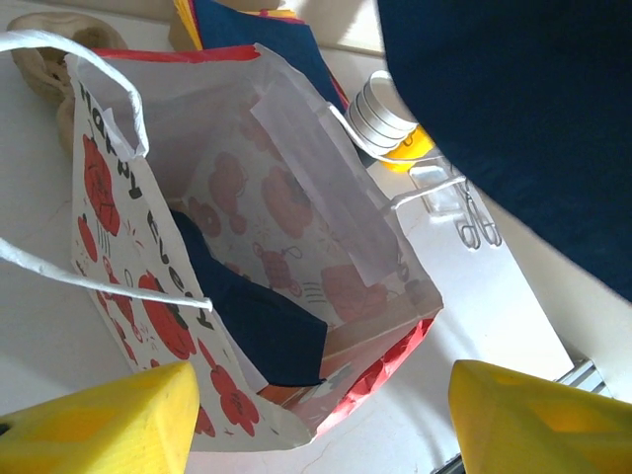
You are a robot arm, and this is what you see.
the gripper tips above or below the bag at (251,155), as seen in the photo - below
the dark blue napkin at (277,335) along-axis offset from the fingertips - 14.4 centimeters
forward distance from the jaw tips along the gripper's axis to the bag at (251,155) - 23.7 centimeters
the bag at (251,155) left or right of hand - left
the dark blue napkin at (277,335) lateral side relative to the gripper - left
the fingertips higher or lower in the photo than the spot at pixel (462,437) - higher
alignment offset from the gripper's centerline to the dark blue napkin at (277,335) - 2.9 centimeters left, 10.6 centimeters down
